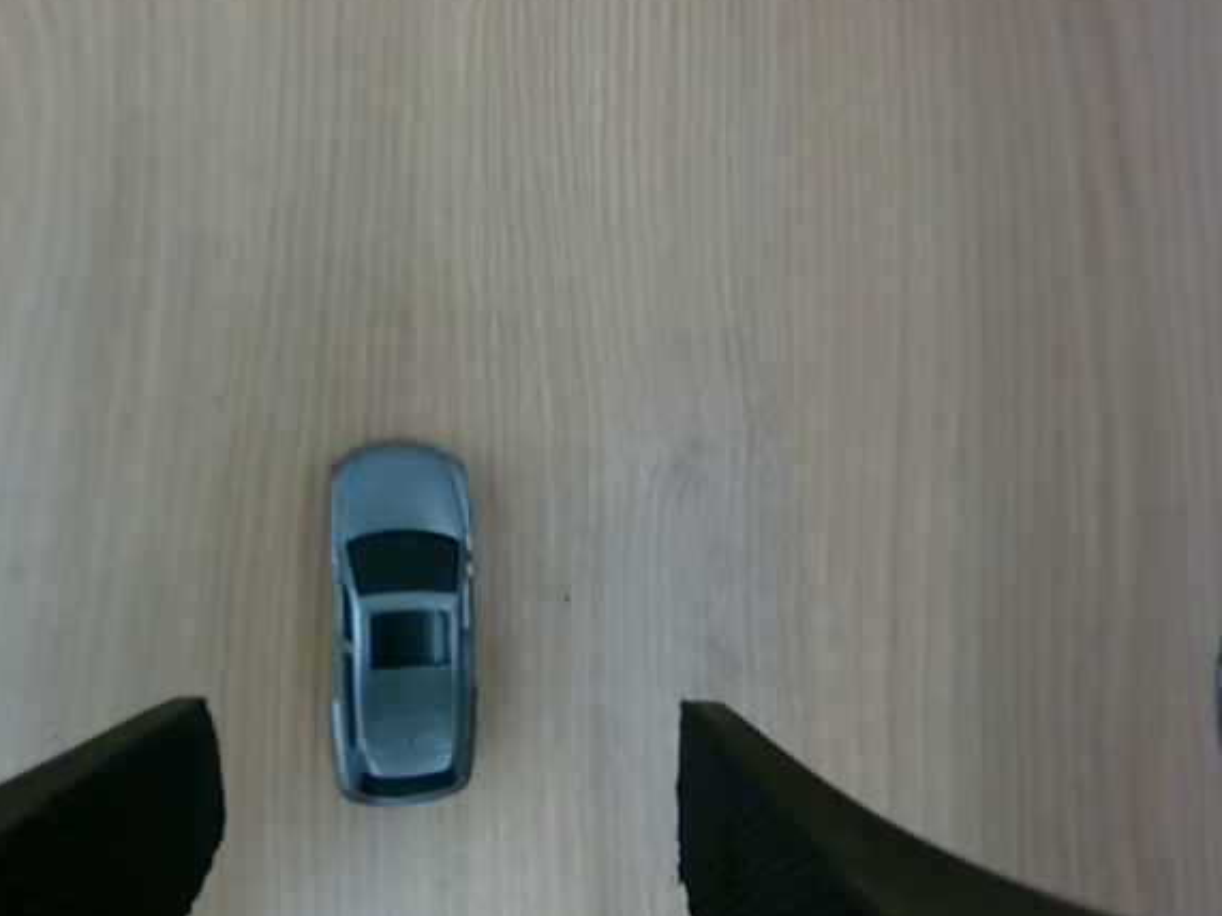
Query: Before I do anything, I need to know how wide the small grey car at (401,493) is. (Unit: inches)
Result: 0.9
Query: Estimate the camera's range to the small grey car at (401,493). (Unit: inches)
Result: 5.9
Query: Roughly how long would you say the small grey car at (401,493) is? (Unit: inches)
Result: 2.5
